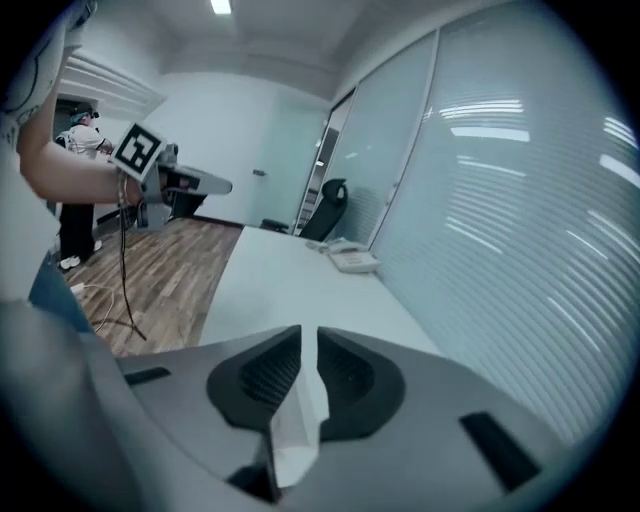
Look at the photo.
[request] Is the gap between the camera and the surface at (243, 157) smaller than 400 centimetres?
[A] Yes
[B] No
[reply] [A] Yes
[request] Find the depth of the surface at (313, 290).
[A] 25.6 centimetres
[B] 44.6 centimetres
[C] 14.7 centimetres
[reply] [B] 44.6 centimetres
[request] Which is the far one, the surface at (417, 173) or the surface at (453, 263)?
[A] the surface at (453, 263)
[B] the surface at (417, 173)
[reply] [B] the surface at (417, 173)
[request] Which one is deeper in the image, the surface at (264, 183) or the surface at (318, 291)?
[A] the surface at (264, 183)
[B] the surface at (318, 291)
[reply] [A] the surface at (264, 183)
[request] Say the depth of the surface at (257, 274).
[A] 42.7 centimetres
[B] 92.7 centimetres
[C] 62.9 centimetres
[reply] [A] 42.7 centimetres
